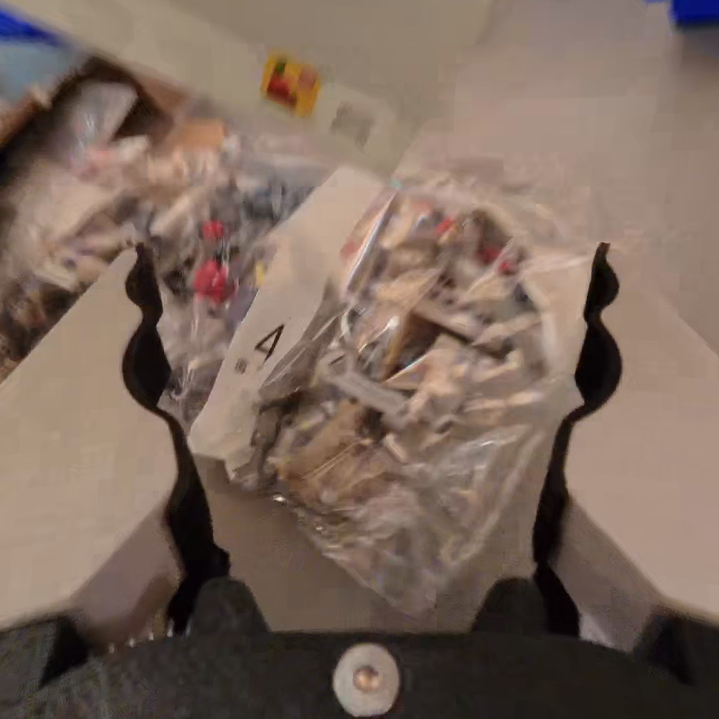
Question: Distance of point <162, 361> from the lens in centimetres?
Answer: 10.5 cm

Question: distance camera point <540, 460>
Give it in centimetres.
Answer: 20.1 cm

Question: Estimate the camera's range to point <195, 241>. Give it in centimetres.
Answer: 33.8 cm

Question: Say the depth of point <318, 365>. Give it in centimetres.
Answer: 24.1 cm

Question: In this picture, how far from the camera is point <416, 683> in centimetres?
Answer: 5.3 cm

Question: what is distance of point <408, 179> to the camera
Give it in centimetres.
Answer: 29.3 cm

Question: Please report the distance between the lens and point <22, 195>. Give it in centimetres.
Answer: 39.2 cm

